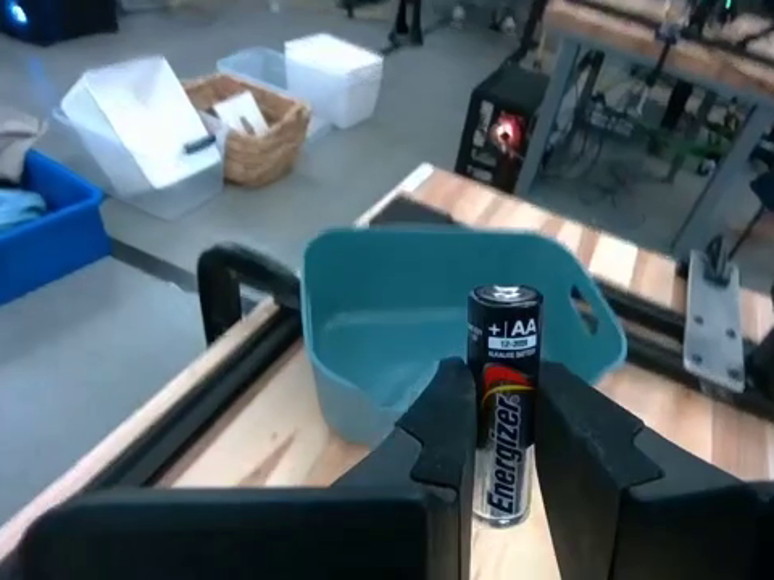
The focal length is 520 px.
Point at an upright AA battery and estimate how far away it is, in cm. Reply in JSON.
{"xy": [505, 401], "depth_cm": 9.7}
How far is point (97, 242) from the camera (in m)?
1.526
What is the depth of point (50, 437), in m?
1.145
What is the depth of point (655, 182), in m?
2.472
